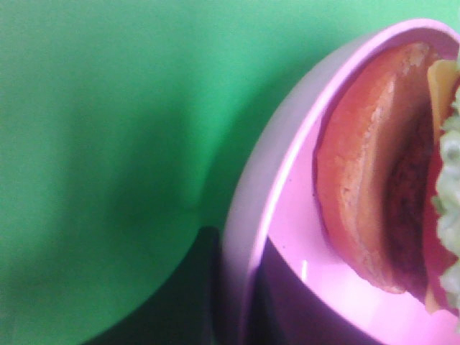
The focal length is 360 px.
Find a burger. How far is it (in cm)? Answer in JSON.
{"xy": [374, 194], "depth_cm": 12.5}
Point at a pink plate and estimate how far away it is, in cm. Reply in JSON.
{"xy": [281, 215], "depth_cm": 12.7}
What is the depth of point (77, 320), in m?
0.112
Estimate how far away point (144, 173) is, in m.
0.119
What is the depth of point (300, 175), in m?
0.130
